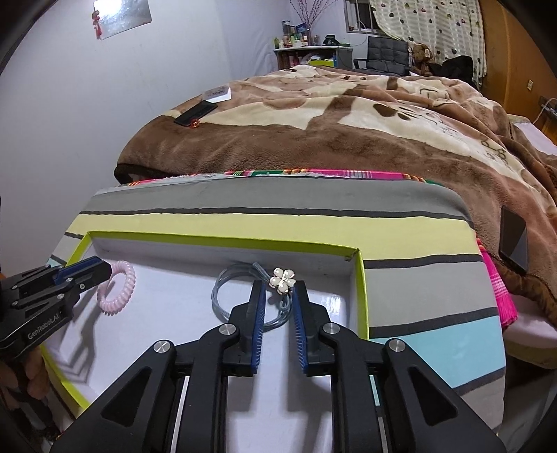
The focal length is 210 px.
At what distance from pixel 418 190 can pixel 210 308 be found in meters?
0.22

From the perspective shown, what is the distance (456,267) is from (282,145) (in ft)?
1.19

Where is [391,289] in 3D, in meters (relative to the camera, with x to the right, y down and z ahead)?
(0.080, 0.039, 0.132)

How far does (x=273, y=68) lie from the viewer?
71.91 inches

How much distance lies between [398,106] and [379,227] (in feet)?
2.01

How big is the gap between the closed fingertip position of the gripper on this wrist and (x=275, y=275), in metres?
0.01

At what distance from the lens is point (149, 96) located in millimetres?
1052

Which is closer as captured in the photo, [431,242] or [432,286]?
[432,286]

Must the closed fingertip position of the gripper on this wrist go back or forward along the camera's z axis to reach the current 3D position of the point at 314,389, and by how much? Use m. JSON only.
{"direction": "back", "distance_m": 0.031}

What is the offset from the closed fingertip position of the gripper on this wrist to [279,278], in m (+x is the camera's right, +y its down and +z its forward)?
(0.000, -0.008, 0.007)

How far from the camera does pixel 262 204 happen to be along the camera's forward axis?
0.665ft

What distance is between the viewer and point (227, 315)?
133 mm

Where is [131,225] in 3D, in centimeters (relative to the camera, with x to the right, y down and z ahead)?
(-18.0, -1.1, 22.2)

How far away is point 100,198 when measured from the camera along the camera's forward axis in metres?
0.29

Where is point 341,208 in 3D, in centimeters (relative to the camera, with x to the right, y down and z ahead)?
(5.8, -2.3, 18.7)

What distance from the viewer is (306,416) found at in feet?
0.29

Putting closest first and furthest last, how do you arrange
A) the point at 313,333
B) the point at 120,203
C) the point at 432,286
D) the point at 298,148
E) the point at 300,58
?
the point at 313,333, the point at 432,286, the point at 120,203, the point at 298,148, the point at 300,58

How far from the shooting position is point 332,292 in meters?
0.14

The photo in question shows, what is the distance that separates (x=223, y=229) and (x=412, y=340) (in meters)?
0.18

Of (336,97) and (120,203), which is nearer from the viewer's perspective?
(120,203)

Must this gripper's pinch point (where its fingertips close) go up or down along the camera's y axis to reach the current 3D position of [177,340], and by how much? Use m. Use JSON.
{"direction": "down", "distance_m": 0.038}

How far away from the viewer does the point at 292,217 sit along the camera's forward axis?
0.19 m

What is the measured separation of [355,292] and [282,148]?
1.109 feet

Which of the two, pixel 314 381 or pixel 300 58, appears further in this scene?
pixel 300 58

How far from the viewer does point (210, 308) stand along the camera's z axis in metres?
0.14

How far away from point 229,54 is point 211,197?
6.392 feet

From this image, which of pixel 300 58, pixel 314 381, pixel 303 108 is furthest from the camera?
pixel 300 58
